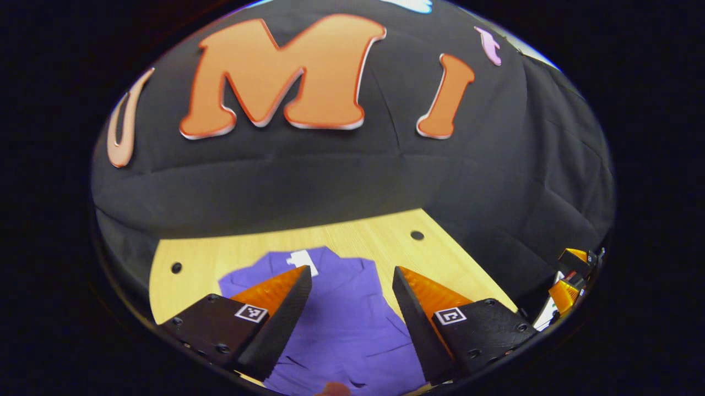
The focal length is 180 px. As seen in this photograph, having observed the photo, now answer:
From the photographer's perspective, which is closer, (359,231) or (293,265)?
(293,265)

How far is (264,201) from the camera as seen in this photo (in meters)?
0.45

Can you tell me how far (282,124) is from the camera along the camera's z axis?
0.31 meters

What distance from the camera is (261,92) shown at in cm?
24.0

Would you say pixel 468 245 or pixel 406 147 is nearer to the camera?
pixel 406 147

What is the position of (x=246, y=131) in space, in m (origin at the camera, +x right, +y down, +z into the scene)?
(-0.223, -0.167, 0.293)

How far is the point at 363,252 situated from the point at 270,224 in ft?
1.07

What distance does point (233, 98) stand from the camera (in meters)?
0.23

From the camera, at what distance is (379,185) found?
0.54 m

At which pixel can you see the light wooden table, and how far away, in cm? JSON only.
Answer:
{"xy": [385, 236], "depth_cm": 63.5}

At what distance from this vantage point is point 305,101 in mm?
287

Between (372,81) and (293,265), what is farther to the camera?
(293,265)

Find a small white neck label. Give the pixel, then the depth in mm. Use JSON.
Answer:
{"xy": [303, 259], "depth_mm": 490}

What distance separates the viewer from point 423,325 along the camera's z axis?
6.7 centimetres

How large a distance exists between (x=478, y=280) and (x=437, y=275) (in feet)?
0.60

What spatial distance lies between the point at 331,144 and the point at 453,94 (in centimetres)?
37.7

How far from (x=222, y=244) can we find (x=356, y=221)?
0.53 meters

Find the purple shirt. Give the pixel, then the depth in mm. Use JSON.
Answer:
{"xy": [341, 319], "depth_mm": 338}

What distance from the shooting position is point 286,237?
0.57 meters

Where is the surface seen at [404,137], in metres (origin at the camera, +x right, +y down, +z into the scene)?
(0.130, -0.183, 0.408)
